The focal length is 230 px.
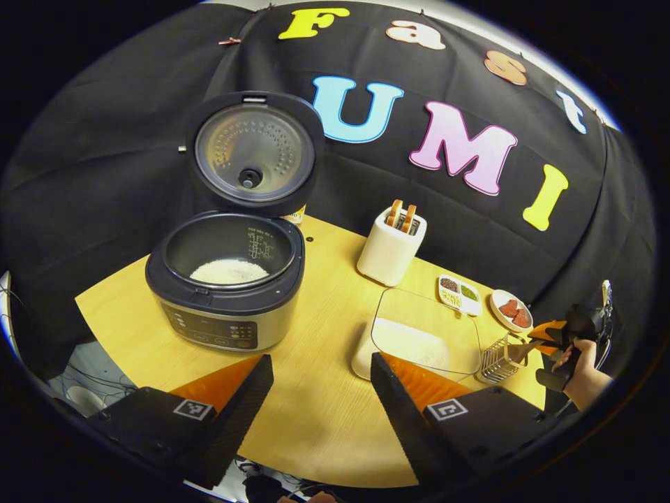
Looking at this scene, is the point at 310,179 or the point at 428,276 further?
the point at 428,276

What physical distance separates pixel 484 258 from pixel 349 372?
73.2 cm

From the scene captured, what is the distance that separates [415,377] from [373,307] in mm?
378

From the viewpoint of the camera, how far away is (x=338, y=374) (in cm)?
30.9

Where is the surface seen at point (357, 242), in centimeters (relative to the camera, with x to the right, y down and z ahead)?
(7.4, -3.2, 71.9)

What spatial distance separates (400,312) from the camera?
43.9 centimetres

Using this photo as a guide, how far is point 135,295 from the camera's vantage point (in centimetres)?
30.3

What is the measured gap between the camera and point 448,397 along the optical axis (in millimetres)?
75

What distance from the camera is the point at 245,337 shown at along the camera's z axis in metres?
0.24

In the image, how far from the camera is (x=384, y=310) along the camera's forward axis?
0.45m

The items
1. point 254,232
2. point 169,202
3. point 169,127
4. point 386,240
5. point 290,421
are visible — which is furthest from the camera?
point 169,202

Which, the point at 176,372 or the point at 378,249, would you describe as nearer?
the point at 176,372

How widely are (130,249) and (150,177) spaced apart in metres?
0.35

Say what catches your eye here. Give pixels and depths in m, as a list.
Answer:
- table (322,419): 0.229 m

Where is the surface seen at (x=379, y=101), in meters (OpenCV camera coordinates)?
(0.160, -0.574, 0.581)

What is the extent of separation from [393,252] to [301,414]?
410mm

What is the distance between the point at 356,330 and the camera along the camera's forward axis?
0.40m

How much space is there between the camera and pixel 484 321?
519mm
